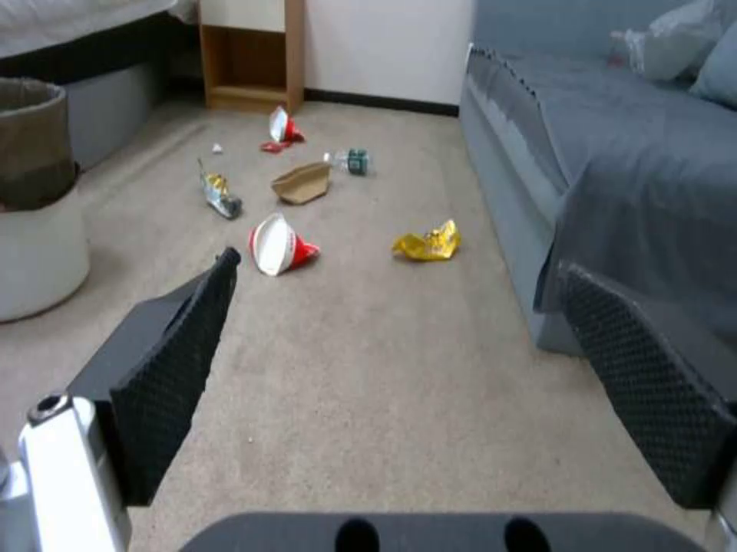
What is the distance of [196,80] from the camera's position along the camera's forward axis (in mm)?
1875

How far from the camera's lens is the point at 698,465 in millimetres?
74

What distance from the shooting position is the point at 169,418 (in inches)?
3.19

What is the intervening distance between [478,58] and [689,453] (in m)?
1.36

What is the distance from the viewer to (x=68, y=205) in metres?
0.65

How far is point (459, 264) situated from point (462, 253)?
0.05 meters

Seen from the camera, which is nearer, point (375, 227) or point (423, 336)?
point (423, 336)

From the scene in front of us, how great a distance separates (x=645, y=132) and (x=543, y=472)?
42.9 centimetres

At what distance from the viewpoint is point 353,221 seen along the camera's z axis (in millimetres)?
1002

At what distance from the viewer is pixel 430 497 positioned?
464 millimetres

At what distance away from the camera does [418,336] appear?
0.68 metres

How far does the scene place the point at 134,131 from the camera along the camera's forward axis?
1.39 m

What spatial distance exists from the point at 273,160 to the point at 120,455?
4.236 ft

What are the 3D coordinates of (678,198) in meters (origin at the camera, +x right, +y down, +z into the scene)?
(0.426, -0.081, 0.505)

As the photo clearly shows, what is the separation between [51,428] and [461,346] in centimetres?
64.9

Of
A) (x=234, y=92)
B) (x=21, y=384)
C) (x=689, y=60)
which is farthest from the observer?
(x=234, y=92)

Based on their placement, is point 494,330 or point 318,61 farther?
point 318,61

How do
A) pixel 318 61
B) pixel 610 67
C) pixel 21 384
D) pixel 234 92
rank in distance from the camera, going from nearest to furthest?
pixel 21 384
pixel 610 67
pixel 234 92
pixel 318 61

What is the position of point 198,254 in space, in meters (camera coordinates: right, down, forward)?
(-0.381, -0.038, 0.829)

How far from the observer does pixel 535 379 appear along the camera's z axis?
62.2 centimetres

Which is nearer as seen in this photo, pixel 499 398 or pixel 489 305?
pixel 499 398

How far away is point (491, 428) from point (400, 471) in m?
0.15

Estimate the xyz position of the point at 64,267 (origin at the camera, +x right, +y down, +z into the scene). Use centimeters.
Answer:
(-54.8, -1.4, 66.2)
